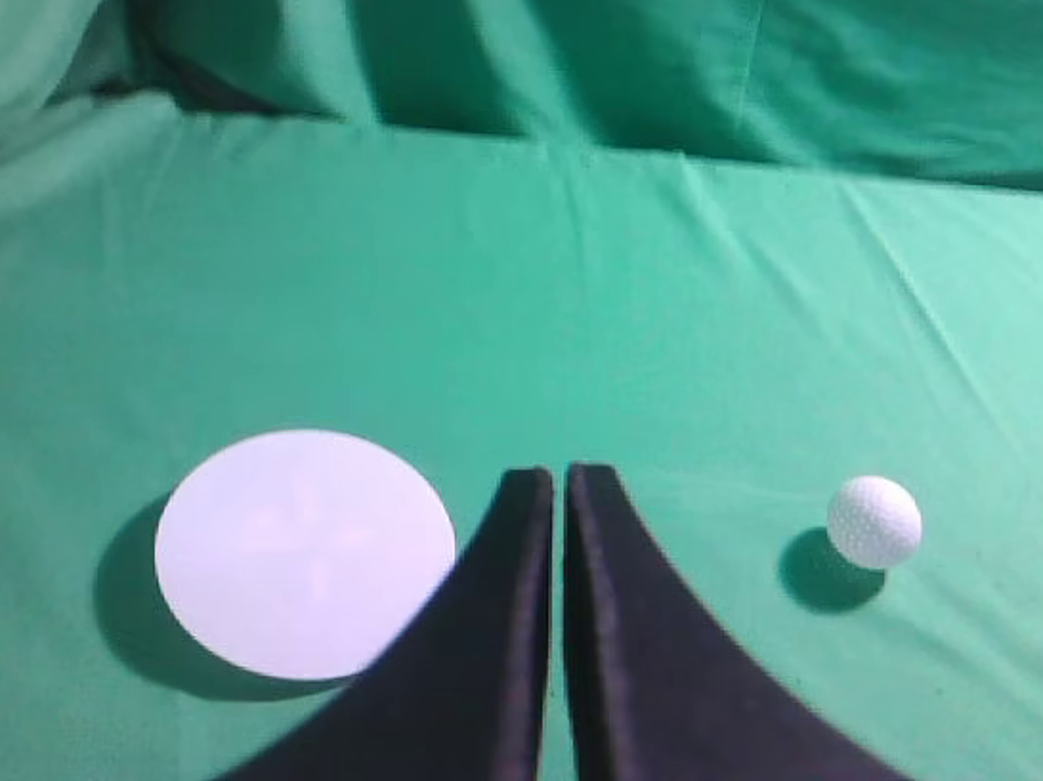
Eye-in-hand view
- the ball at pixel (x=873, y=512) range from camera: 413 mm
- the white round plate range from camera: 390 mm
- the ball at pixel (x=873, y=512) width across: 39 mm
